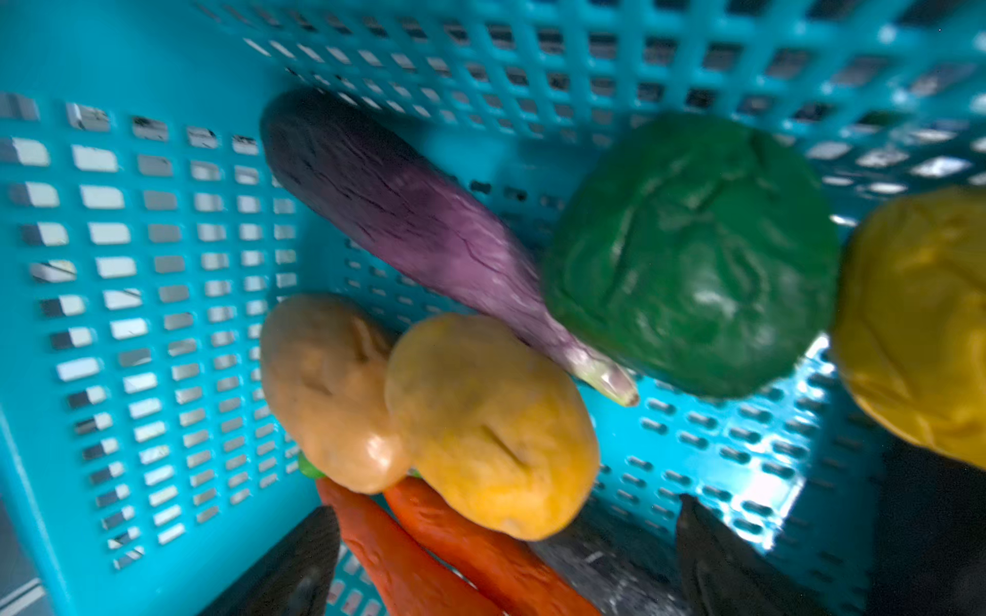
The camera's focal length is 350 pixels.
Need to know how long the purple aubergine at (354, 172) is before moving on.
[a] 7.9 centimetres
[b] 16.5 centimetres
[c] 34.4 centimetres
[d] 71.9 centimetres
b
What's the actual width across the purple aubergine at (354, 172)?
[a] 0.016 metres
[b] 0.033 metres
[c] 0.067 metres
b
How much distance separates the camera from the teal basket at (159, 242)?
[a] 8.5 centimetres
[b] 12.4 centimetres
b
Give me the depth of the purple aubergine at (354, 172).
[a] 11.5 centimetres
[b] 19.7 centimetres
a
